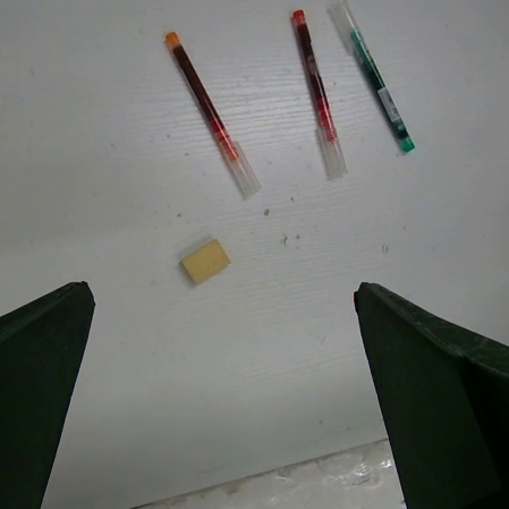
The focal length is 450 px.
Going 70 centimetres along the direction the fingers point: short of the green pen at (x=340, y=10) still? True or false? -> False.
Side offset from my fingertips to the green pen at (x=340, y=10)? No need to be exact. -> Right by 9 centimetres.
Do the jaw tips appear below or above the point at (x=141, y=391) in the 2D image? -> Above.
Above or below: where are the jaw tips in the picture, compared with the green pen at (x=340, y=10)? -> Below.
